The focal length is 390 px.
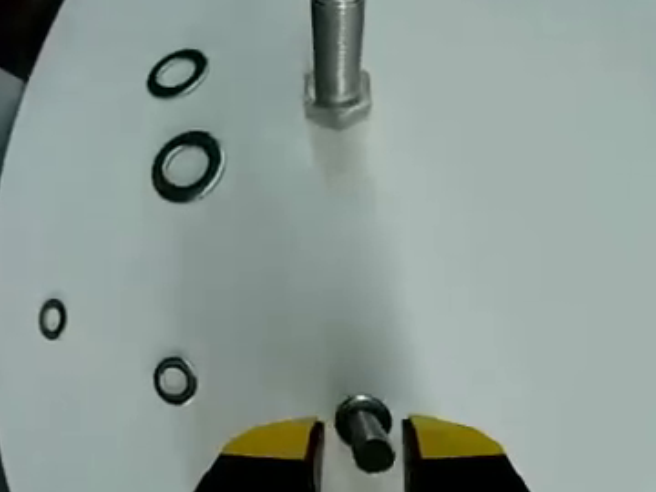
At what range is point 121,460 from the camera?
12.9 cm

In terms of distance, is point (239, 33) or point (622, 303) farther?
point (239, 33)

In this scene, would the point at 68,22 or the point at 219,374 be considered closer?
the point at 219,374

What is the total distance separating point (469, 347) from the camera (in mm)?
140

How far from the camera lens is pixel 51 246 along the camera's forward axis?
15.9 cm

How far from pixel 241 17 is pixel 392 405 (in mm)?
223

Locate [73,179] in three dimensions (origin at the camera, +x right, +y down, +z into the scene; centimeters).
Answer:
(-13.5, -3.5, 17.0)

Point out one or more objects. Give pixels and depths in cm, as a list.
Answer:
- white table (594, 215): 15.5 cm
- threaded stud (338, 48): 13.3 cm

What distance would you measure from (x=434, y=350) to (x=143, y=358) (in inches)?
4.66

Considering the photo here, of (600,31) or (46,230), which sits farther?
(600,31)

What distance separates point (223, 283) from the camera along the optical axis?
151 mm

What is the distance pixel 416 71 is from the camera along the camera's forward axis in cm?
18.1

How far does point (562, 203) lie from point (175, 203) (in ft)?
0.587

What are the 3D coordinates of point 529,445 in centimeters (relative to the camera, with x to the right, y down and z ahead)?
(8.2, 8.2, 12.6)

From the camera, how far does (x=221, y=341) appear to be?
144mm

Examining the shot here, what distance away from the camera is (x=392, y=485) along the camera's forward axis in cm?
12.5

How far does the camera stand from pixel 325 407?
13.5 cm

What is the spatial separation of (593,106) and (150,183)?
0.801ft
